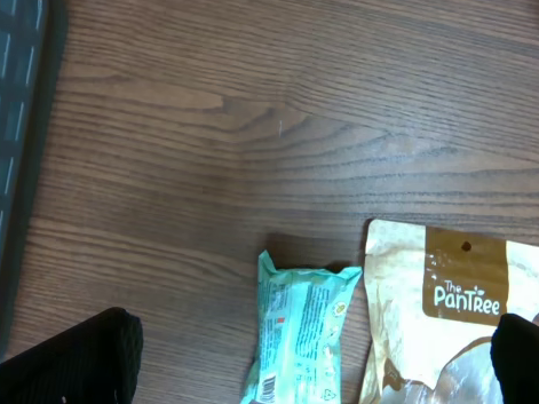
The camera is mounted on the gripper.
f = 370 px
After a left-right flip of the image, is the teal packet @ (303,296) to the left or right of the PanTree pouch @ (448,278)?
Right
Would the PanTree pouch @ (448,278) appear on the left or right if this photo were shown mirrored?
Left
